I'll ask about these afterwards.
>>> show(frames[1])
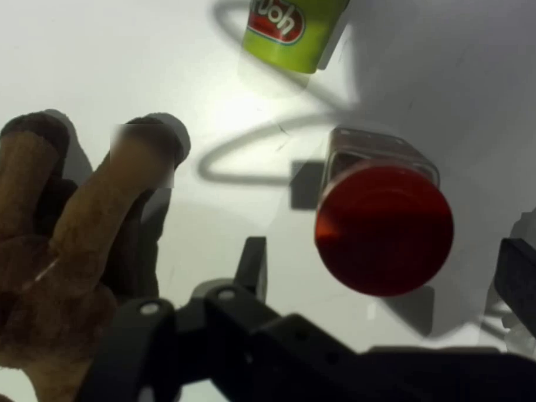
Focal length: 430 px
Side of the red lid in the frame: right.
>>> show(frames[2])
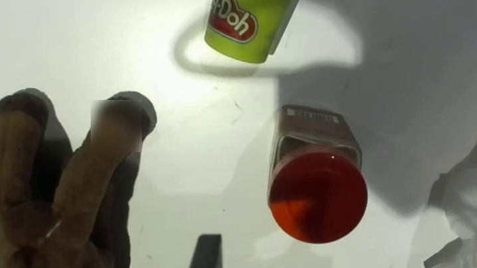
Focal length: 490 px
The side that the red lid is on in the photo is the right.
